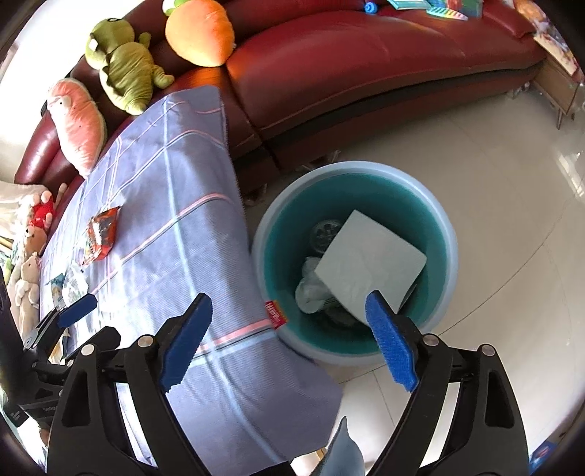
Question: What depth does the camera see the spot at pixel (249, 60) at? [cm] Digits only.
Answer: 50.4

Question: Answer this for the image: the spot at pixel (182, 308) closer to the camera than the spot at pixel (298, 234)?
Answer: Yes.

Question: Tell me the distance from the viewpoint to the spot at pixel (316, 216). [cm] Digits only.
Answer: 33.2

